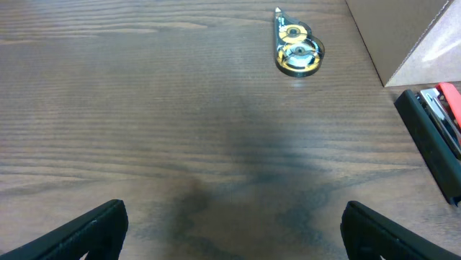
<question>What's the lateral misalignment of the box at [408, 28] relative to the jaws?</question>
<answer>13.9 centimetres right</answer>
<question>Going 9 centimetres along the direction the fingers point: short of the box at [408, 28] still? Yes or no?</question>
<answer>yes</answer>
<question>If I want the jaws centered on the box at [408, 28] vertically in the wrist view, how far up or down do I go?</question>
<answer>6.4 centimetres up</answer>
